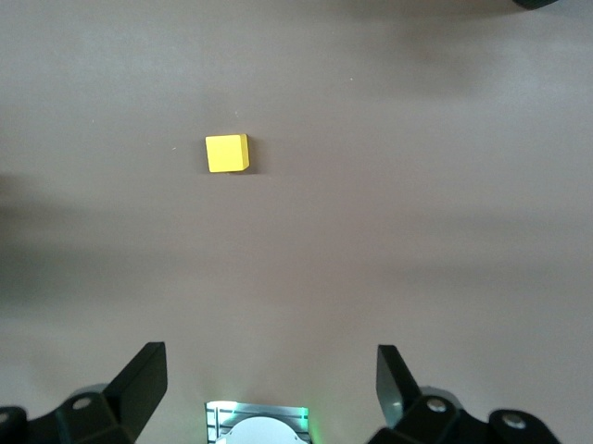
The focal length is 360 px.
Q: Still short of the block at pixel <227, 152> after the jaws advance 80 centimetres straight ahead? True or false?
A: false
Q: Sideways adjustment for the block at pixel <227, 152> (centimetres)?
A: left 9 centimetres
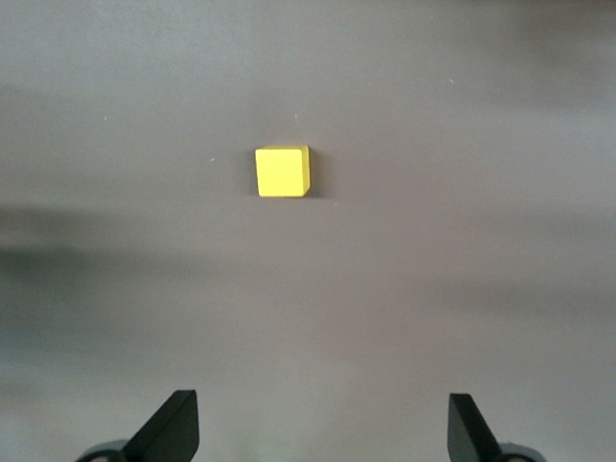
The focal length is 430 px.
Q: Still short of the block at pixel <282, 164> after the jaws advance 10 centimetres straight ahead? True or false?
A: true
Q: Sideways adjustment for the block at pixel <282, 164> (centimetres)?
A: left 6 centimetres
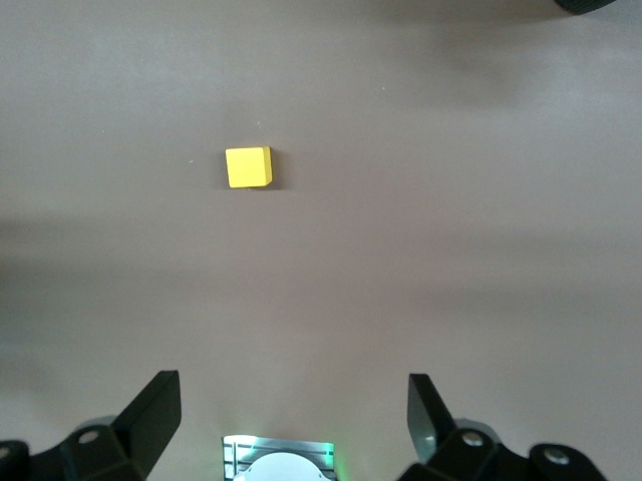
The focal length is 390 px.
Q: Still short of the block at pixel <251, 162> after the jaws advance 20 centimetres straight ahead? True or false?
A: true
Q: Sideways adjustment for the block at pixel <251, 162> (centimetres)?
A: left 8 centimetres
